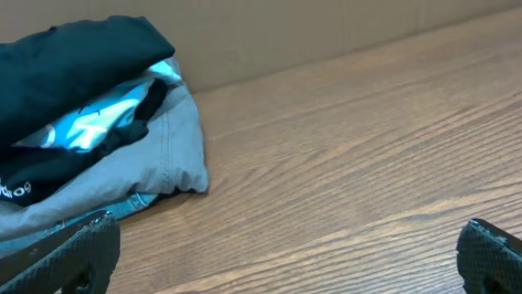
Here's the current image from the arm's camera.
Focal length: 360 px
Distance from the claw tips to the cloth @ x=17, y=83 is estimated at 35 cm.
